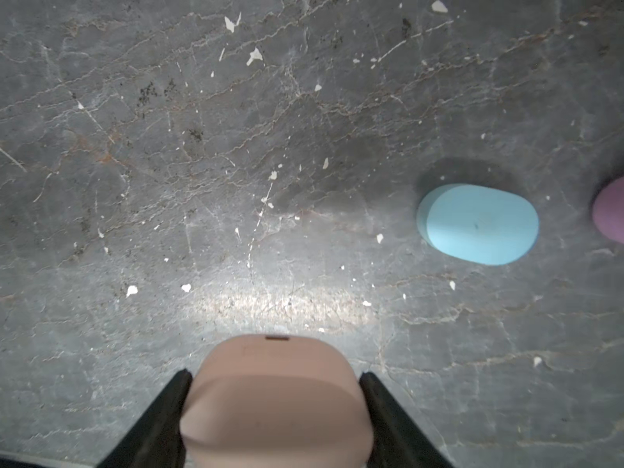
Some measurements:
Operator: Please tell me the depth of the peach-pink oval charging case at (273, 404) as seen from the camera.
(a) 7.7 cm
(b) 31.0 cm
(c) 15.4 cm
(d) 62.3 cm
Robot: a
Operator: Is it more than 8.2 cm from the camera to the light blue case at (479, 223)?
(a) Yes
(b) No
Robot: a
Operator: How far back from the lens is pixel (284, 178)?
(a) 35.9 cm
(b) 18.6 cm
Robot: b
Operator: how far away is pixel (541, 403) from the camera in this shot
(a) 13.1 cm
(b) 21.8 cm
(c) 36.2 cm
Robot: b
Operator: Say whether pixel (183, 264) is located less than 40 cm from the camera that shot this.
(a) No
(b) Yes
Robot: b
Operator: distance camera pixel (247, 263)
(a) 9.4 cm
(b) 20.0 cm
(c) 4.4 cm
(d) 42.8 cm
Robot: b
